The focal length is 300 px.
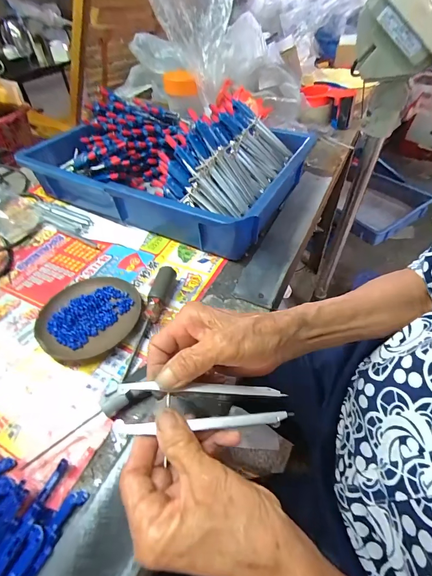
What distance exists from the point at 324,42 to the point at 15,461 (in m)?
1.617

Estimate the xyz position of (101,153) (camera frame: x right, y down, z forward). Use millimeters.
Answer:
(-184, -217, 478)

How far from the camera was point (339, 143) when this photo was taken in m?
0.667

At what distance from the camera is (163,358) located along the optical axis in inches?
9.08

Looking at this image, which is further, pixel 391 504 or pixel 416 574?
pixel 391 504

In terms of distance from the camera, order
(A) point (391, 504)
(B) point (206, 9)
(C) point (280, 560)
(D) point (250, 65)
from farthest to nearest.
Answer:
(D) point (250, 65) > (B) point (206, 9) > (A) point (391, 504) > (C) point (280, 560)

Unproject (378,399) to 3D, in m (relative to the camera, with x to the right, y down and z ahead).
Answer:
(0.133, 0.091, 0.242)

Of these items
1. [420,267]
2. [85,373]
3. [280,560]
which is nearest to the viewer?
[280,560]

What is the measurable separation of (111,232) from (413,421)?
44.5cm

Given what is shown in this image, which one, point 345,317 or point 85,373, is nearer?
point 345,317

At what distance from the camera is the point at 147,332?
338mm

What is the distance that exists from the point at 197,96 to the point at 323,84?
359 mm

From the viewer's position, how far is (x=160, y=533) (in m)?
0.154

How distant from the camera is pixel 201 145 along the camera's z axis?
39.1cm

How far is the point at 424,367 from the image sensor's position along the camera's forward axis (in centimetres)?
20.3

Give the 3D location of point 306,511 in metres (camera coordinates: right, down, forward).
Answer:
(0.100, 0.247, 0.327)

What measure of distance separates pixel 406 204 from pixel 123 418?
4.735 feet

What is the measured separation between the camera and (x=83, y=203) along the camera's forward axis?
533 mm

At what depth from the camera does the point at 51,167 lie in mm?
466

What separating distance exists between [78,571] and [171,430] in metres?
0.116

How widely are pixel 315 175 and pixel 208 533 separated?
56.5 cm

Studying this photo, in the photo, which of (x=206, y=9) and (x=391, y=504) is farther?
(x=206, y=9)

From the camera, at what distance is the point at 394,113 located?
24.12 inches
